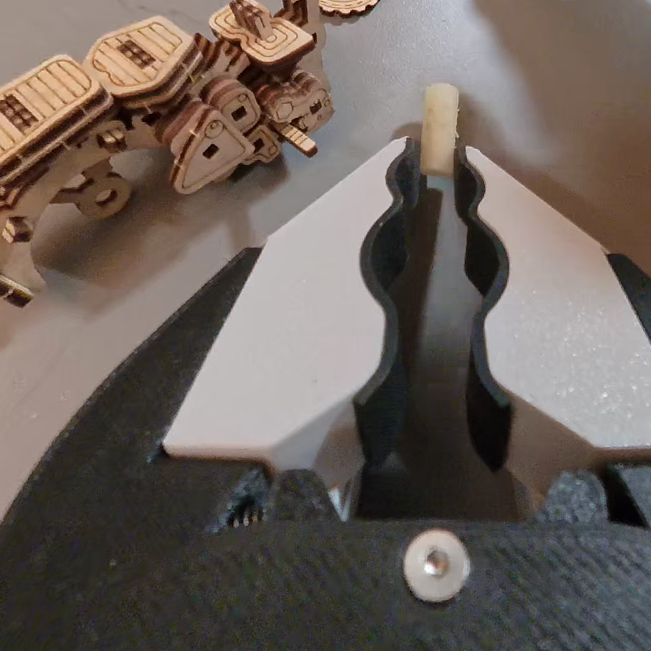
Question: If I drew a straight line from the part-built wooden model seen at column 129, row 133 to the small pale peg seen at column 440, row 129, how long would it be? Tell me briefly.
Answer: Approximately 7.4 centimeters.

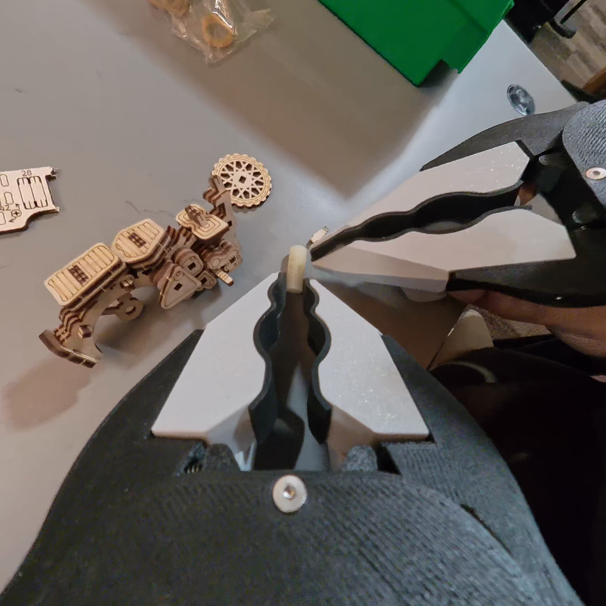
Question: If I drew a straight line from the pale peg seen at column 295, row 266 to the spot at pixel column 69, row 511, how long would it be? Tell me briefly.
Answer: Approximately 12.2 centimeters.

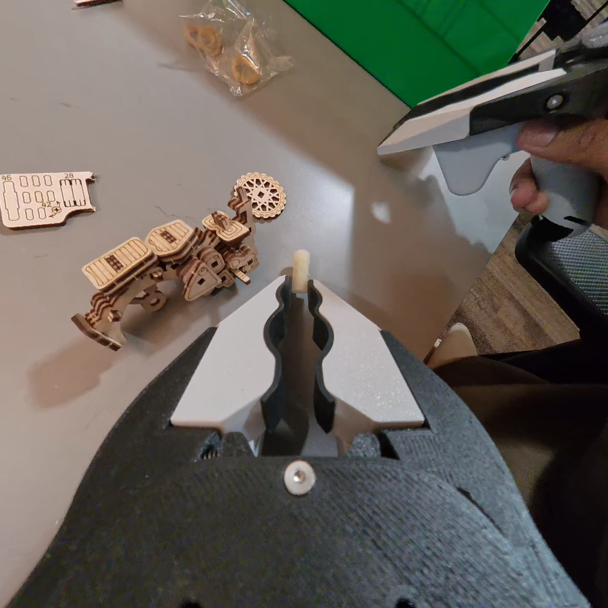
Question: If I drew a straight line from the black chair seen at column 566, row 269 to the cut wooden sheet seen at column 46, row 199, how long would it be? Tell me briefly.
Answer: Approximately 35.9 centimeters.

